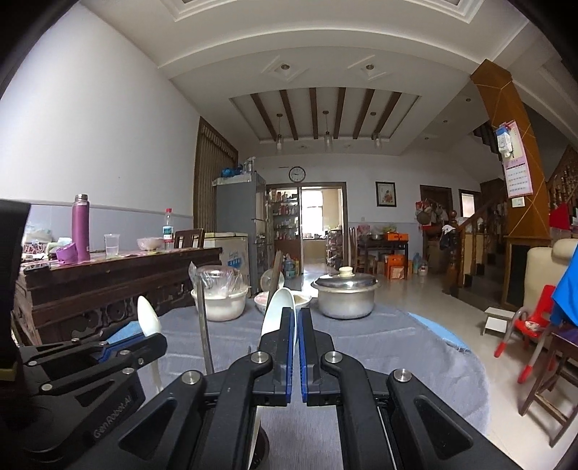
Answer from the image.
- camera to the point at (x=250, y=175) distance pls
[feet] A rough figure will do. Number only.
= 10
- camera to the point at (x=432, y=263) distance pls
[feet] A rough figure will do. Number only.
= 14
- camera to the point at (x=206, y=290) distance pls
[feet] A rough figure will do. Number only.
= 2
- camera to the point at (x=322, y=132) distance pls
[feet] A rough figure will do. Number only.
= 12
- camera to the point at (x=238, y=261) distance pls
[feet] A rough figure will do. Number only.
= 8
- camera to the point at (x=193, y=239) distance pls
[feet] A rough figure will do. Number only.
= 5
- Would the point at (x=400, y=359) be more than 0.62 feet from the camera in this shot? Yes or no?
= Yes.
